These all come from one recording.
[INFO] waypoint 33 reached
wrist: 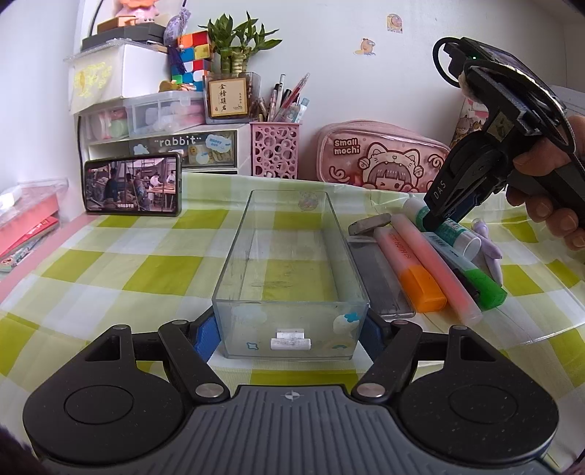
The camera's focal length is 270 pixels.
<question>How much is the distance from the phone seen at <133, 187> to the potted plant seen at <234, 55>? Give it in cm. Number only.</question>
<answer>23.4</answer>
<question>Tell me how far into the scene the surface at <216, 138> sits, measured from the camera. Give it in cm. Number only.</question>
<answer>28.8</answer>
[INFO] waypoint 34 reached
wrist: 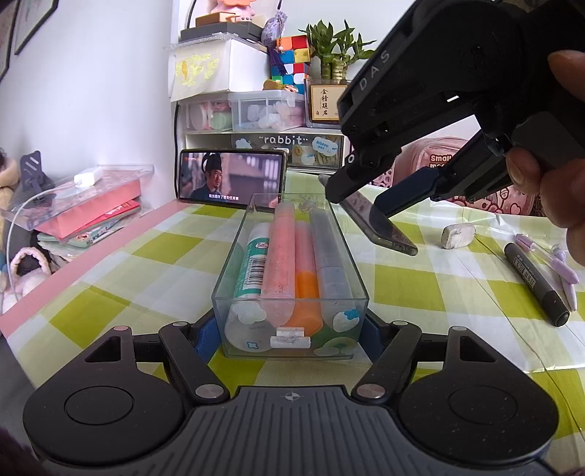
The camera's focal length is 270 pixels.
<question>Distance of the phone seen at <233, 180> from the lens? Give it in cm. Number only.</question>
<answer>33.2</answer>
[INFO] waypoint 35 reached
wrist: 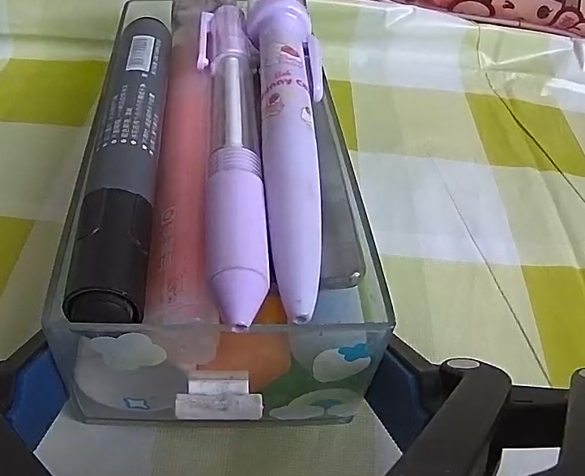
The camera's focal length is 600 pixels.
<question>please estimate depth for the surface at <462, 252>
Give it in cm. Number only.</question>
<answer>20.0</answer>
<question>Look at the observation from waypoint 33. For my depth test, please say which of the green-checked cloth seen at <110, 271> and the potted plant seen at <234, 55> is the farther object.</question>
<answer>potted plant</answer>
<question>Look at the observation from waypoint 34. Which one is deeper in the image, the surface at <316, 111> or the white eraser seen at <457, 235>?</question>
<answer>surface at <316, 111></answer>
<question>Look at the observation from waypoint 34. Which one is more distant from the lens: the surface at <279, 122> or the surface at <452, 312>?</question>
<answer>surface at <279, 122></answer>
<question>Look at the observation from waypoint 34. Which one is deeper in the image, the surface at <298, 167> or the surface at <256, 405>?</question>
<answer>surface at <298, 167></answer>
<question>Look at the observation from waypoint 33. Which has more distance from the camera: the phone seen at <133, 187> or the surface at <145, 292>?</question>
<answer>phone seen at <133, 187></answer>
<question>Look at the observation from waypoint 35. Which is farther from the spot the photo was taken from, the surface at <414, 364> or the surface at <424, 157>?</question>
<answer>surface at <424, 157></answer>
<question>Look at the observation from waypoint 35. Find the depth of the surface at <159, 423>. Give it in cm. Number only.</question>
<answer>14.4</answer>
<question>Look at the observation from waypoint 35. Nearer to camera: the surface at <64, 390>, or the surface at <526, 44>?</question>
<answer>surface at <64, 390></answer>
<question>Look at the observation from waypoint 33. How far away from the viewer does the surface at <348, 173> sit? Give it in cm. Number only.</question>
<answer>37.6</answer>
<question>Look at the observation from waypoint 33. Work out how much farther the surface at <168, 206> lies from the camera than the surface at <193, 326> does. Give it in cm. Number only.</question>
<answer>19.6</answer>
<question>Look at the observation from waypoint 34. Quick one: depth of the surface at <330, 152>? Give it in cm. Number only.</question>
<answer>30.6</answer>
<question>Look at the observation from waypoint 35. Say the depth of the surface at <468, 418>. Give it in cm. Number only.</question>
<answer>8.5</answer>
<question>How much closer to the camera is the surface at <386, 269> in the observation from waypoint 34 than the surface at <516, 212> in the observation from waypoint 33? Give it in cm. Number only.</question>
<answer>8.5</answer>
